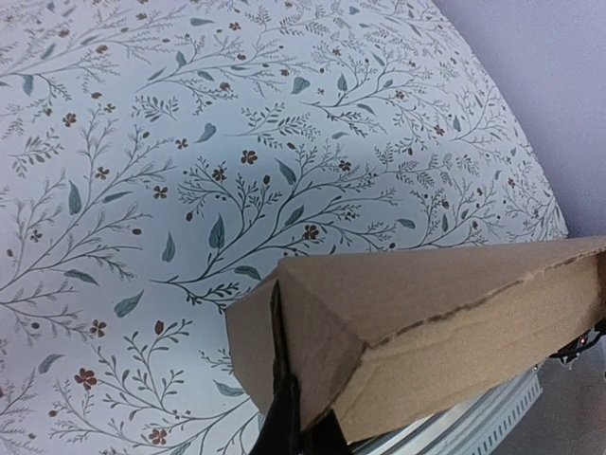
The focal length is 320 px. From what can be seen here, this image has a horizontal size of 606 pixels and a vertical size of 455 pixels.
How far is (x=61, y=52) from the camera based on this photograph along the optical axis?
279 millimetres

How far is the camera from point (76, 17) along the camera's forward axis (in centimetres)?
29.8

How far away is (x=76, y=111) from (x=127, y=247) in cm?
16.3

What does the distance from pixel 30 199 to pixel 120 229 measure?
0.103m

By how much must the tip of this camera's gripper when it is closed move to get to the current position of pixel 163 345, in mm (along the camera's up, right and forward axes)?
(-49, -113, 146)

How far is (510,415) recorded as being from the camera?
1.047 ft

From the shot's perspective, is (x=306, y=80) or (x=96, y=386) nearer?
(x=96, y=386)

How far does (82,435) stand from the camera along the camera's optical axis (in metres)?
0.189

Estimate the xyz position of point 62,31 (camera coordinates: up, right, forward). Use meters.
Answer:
(0.246, -0.306, 0.287)

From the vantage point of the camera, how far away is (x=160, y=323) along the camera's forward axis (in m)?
0.243

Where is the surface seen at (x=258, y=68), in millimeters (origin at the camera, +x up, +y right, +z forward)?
(183, -49, 352)

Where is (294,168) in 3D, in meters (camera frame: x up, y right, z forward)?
(0.055, -0.006, 0.325)

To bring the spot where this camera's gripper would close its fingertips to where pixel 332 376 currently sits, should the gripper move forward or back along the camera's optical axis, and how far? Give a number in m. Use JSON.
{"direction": "back", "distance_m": 0.034}

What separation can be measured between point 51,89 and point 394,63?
464 mm

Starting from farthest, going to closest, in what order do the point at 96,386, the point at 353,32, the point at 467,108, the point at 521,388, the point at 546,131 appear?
the point at 546,131, the point at 467,108, the point at 353,32, the point at 521,388, the point at 96,386

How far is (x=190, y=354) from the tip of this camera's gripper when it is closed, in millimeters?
185

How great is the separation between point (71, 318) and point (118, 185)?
12.7cm

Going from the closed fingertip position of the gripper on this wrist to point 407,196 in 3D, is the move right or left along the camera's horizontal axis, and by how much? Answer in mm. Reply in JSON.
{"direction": "right", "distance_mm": 125}

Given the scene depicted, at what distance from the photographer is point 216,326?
10.14 inches

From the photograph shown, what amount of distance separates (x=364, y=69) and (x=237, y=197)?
0.264m

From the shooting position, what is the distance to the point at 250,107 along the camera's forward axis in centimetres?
33.2

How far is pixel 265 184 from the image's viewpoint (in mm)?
311

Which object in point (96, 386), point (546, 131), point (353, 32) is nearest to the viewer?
point (96, 386)

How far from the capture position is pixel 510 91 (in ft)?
1.819

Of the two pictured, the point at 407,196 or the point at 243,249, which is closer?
the point at 243,249

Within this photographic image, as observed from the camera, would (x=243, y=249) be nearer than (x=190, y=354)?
No

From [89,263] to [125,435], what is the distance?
0.494 ft
